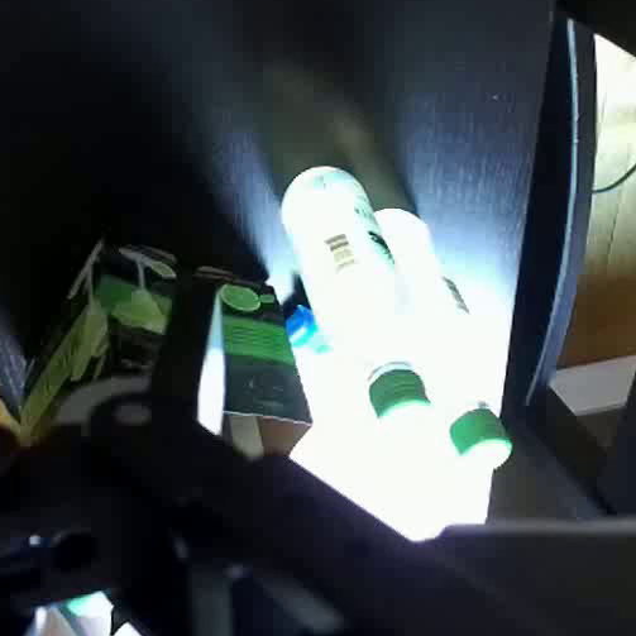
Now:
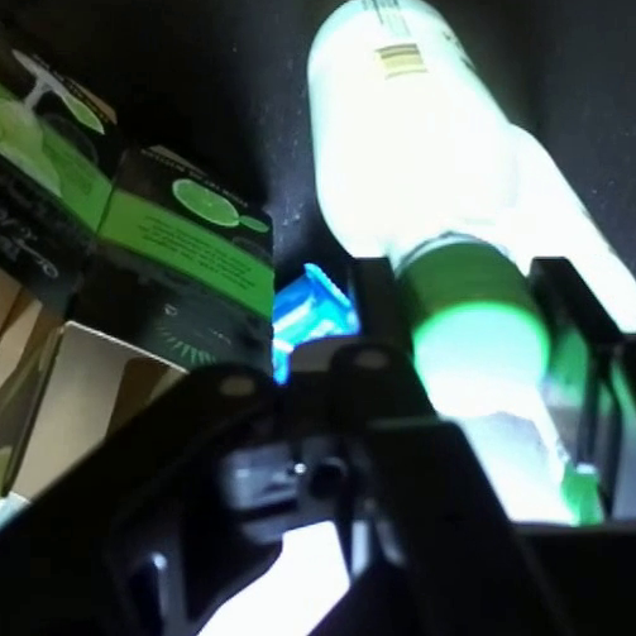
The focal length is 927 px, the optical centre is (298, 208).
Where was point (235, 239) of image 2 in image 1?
[262, 316]
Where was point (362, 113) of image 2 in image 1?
[327, 280]
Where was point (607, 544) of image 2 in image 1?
on the gripper
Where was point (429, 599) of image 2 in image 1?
on the gripper
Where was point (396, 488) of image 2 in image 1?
on the gripper
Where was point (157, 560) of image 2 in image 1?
on the gripper
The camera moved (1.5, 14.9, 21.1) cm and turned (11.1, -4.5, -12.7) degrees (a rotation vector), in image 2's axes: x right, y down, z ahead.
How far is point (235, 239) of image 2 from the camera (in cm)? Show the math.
In image 1: (262, 316)
Lens distortion: small
With the camera's turn undone = (262, 316) rotated by (-11.1, 4.5, 12.7) degrees = (290, 500)
Shift in y = 500 - 239 = 261 px
Pixels from centre = 500 - 208 = 292 px
Depth = (focal length × move down - pixels from centre × move ahead) / shift = (927 × 14.9 - 292 × 21.1) / 261 = (13812.3 - 6161.2) / 261 = 7651.1 / 261 = 29.3 cm
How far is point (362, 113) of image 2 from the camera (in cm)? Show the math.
In image 1: (327, 280)
Lens distortion: small
With the camera's turn undone = (327, 280) rotated by (-11.1, 4.5, 12.7) degrees = (364, 478)
Shift in y = 478 - 113 = 365 px
Pixels from centre = 478 - 208 = 270 px
Depth = (focal length × move down - pixels from centre × move ahead) / shift = (927 × 14.9 - 270 × 21.1) / 365 = (13812.3 - 5697) / 365 = 8115.3 / 365 = 22.2 cm
